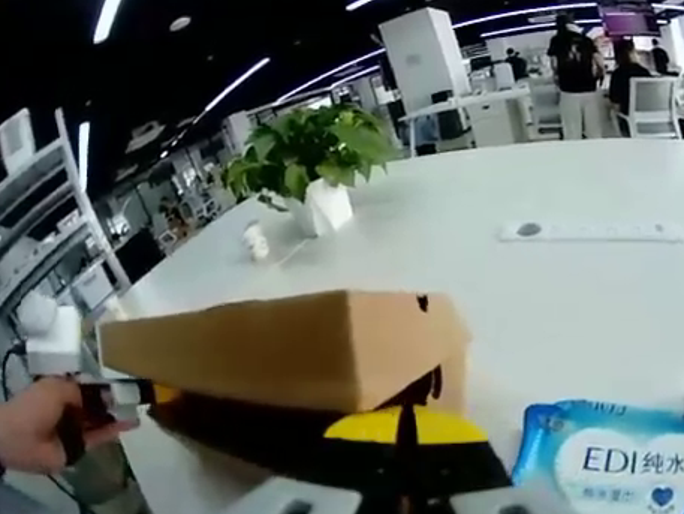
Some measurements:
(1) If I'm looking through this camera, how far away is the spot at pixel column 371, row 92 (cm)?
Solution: Approximately 558.7 centimeters.
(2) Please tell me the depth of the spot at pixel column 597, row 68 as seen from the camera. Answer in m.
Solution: Approximately 1.574 meters.
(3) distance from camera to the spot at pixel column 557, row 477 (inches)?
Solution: Approximately 4.6 inches.
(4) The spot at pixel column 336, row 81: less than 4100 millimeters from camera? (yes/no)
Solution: No.
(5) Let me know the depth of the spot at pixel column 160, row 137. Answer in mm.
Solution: Approximately 5039 millimeters.
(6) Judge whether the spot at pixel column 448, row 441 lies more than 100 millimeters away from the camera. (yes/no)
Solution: No.
